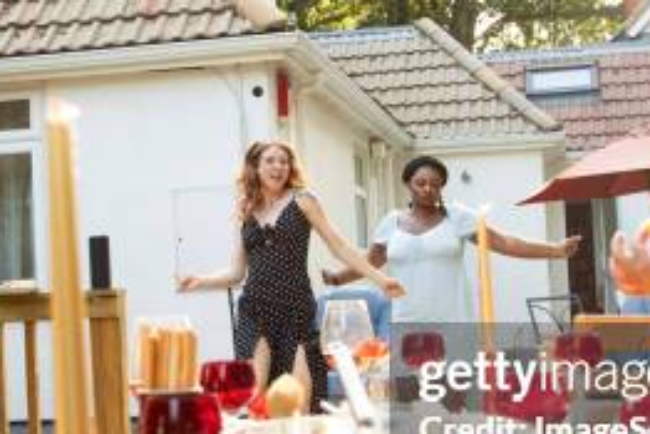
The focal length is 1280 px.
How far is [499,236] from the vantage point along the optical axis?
6816 millimetres

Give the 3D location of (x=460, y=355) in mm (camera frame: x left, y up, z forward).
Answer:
(-360, -371, 3441)

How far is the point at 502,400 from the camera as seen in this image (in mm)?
2276

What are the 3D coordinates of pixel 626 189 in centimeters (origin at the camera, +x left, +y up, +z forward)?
(-239, 22, 1035)

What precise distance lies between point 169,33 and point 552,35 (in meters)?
19.8

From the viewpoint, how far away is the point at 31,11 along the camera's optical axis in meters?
9.89

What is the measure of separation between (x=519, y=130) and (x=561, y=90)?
3301 millimetres

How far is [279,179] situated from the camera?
250 inches

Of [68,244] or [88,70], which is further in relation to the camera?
[88,70]

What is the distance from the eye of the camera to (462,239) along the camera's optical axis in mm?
7529

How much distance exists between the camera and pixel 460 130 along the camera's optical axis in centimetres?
1722

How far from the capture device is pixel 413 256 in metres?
7.30

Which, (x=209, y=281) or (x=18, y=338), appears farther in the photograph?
(x=18, y=338)

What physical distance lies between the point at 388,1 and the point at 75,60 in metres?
15.9

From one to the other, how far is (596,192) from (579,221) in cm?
928

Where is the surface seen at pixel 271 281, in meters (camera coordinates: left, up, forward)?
(0.27, -0.33, 6.45)

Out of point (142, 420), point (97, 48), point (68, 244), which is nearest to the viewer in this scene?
point (68, 244)

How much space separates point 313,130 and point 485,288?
951 cm

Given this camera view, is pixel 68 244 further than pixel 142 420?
No

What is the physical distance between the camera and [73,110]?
0.72 meters

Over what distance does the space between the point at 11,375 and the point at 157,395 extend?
8331 mm

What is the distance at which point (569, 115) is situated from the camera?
760 inches

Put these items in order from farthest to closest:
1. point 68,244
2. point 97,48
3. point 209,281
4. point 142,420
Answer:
1. point 97,48
2. point 209,281
3. point 142,420
4. point 68,244
